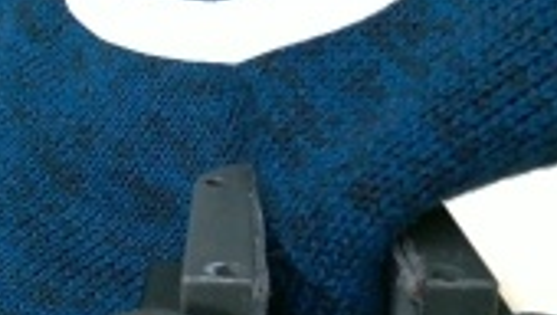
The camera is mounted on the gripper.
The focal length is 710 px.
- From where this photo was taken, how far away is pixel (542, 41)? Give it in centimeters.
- It's about 7.3 centimeters away.
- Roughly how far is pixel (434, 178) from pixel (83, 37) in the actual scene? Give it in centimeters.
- 7.9 centimeters or so.
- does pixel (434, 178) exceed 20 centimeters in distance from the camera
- No
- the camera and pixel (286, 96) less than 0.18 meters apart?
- Yes
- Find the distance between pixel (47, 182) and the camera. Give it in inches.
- Somewhere near 4.9 inches.
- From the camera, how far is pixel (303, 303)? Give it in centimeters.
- Roughly 8.6 centimeters.
